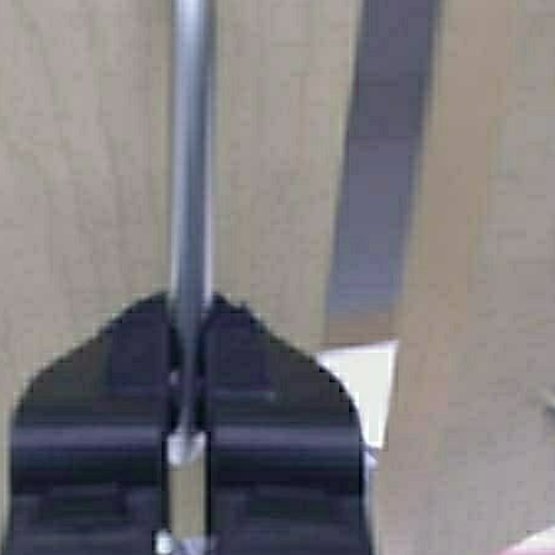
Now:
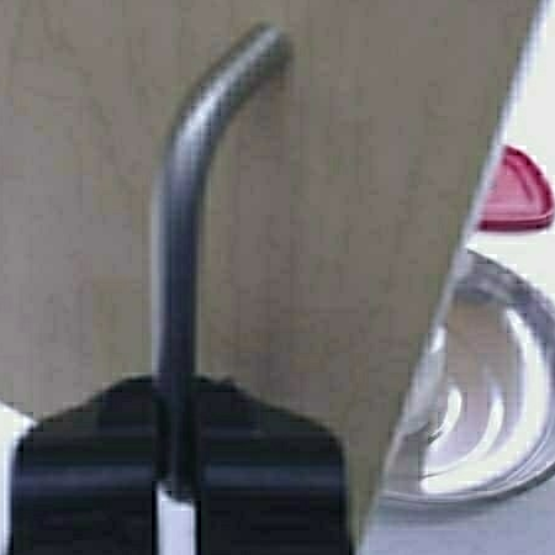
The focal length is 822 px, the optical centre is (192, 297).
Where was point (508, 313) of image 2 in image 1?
out of view
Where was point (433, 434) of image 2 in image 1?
out of view
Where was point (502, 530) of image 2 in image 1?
out of view
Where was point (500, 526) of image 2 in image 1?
out of view
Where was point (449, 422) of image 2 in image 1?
out of view
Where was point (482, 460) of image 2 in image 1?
out of view
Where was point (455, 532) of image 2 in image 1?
out of view
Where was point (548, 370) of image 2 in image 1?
out of view
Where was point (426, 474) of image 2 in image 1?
out of view
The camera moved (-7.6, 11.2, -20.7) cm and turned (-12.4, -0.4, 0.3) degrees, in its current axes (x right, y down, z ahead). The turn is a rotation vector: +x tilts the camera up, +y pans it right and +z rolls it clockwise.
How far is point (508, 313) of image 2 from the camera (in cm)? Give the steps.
Same point in image 1: out of view, so can't triangulate
Depth ≈ 71.3 cm
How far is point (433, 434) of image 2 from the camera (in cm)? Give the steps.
Same point in image 1: out of view, so can't triangulate
Depth ≈ 66.8 cm
